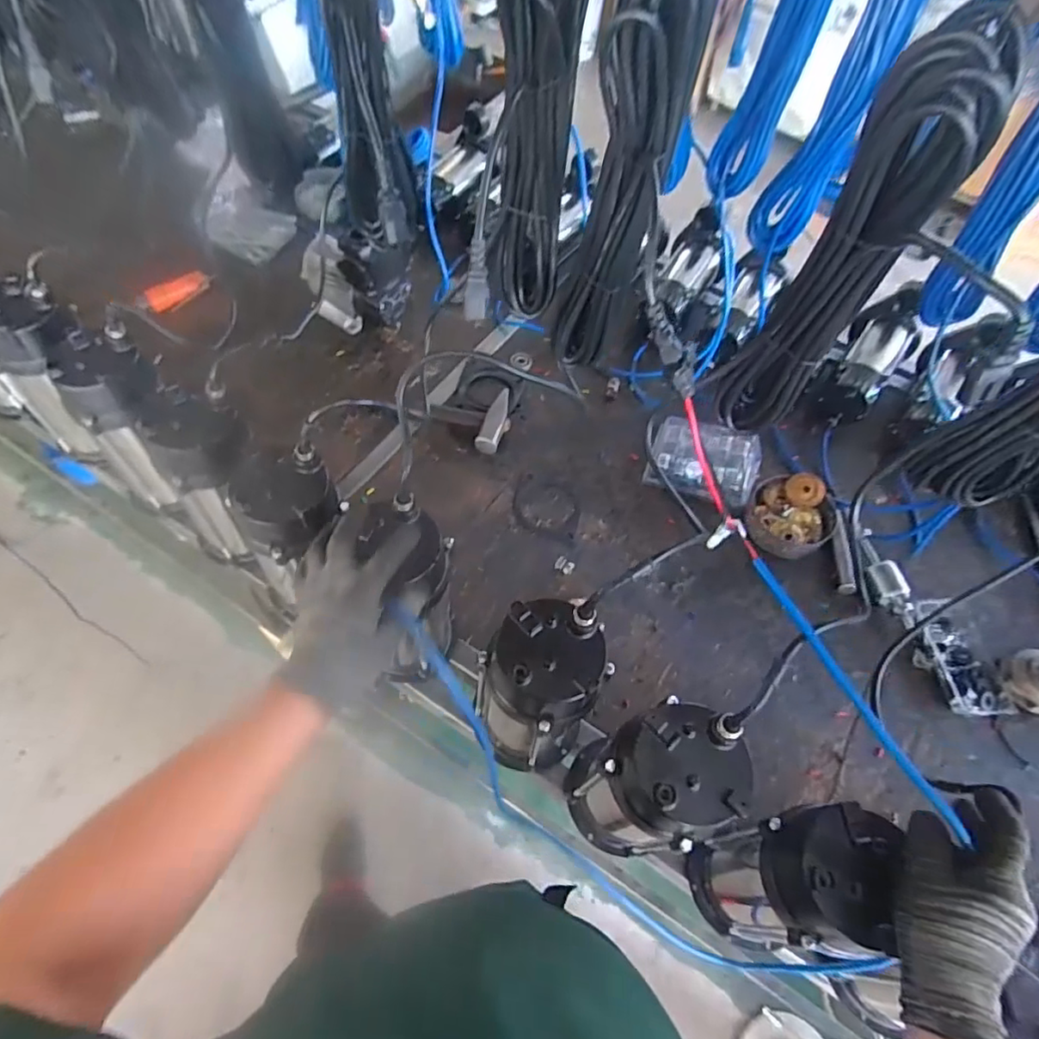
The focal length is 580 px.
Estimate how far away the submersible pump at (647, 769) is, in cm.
62.7
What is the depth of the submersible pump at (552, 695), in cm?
67.0
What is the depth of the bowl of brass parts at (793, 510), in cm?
93.7
